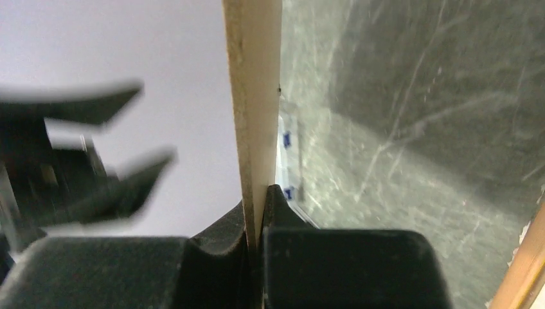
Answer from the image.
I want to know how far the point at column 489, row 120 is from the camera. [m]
roughly 0.228 metres
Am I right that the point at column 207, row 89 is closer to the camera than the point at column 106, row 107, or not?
no
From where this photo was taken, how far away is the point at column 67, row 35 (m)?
roughly 0.460 metres
